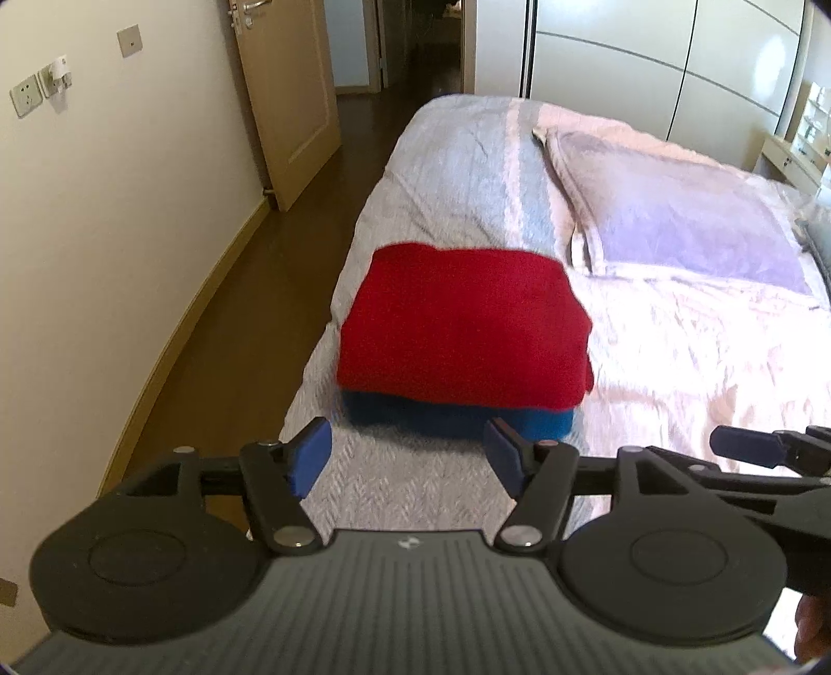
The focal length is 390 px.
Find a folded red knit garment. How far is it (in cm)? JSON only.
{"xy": [463, 325], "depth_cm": 40.5}
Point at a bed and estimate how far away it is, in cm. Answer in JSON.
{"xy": [447, 172], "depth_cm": 75.6}
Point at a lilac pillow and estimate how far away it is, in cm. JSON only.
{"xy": [691, 234], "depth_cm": 60.4}
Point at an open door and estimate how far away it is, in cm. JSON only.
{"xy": [291, 99], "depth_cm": 148.9}
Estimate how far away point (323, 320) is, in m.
1.32
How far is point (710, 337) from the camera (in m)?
0.55
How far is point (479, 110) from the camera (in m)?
0.99
